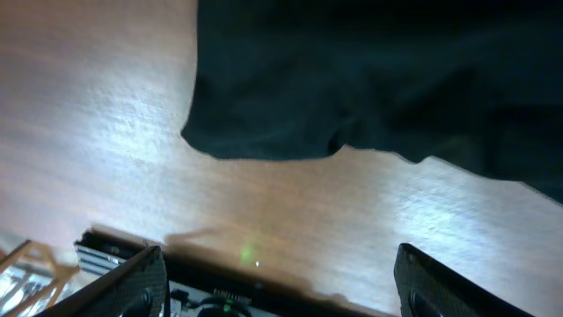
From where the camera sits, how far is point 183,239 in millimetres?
323

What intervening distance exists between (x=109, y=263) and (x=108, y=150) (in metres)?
0.16

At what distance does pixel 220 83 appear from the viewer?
18.8 centimetres

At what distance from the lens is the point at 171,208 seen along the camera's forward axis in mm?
299

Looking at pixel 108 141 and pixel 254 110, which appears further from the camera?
pixel 108 141

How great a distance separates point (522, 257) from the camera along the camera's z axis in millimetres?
246

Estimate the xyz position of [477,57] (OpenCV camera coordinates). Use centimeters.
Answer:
(9.7, -5.1, 14.1)

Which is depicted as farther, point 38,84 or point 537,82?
point 38,84

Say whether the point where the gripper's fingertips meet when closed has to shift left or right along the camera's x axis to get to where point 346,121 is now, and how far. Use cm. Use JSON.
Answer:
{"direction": "right", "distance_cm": 3.8}

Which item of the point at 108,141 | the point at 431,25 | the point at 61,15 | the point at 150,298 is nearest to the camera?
the point at 150,298

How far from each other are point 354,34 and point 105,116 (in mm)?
225

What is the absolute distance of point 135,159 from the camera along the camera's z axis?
27.2 cm

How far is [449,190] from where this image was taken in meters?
0.22

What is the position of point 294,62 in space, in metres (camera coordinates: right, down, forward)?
(0.006, -0.051, 0.151)

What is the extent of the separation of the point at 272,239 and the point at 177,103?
0.530 ft

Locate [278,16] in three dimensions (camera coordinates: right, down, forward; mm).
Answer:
(-2, -73, 145)

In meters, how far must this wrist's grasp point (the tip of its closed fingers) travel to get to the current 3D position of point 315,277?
0.24

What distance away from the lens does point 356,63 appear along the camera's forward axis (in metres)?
0.14

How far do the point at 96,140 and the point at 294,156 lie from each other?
19.6 cm

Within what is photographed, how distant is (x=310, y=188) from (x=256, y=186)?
0.05 meters

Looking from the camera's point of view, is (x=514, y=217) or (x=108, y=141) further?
(x=108, y=141)

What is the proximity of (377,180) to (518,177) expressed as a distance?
9.0 centimetres

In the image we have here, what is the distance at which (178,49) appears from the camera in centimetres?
20.6

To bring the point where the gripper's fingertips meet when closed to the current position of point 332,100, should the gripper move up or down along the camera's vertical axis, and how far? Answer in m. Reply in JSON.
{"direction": "up", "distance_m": 0.067}

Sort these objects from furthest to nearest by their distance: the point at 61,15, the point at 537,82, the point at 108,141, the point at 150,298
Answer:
the point at 108,141 > the point at 61,15 > the point at 537,82 > the point at 150,298

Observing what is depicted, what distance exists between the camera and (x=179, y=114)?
0.23 metres

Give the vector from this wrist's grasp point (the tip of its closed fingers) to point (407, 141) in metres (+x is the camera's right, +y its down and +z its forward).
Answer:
(0.069, -0.044, 0.061)
